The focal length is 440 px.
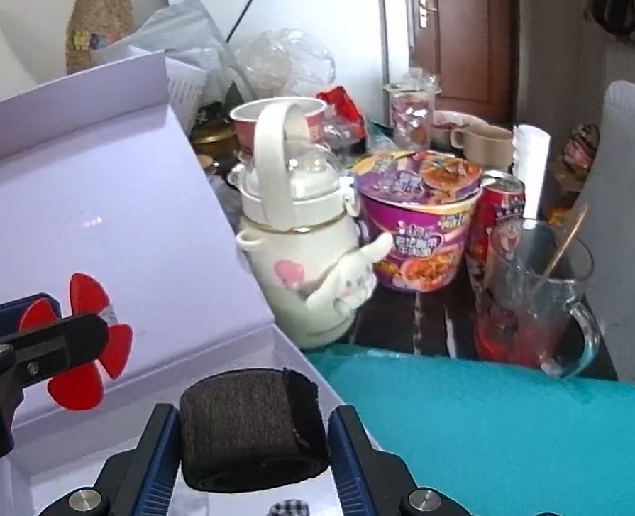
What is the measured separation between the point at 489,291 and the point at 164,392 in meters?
0.248

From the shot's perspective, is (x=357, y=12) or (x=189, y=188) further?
(x=357, y=12)

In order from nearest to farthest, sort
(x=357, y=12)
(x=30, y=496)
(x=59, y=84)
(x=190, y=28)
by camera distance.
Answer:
(x=30, y=496), (x=59, y=84), (x=190, y=28), (x=357, y=12)

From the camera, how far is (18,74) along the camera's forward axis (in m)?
0.473

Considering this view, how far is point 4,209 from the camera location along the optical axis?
27.7 centimetres

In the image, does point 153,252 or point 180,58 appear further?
point 180,58

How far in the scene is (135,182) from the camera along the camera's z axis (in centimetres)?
31.5

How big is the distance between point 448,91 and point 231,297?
12.289ft

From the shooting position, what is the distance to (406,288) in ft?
1.414

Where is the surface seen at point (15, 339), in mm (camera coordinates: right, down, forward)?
(-95, 24, 112)

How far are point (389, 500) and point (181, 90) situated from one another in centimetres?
45.9

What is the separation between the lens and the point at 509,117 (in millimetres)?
3454

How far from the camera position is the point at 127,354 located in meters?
0.166

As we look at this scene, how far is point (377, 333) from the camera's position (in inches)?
15.16

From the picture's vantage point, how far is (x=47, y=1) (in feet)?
1.790

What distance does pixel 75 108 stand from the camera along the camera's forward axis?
0.308 metres

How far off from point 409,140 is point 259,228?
466 millimetres

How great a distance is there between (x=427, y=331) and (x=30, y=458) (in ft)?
1.129

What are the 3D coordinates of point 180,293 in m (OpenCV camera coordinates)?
(-0.093, 0.024, 0.288)

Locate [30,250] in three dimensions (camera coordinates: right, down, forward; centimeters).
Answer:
(-20.7, -0.9, 27.0)

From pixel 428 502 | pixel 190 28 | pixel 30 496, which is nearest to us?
pixel 428 502

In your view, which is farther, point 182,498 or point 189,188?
point 189,188

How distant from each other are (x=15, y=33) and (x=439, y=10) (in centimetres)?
349.3
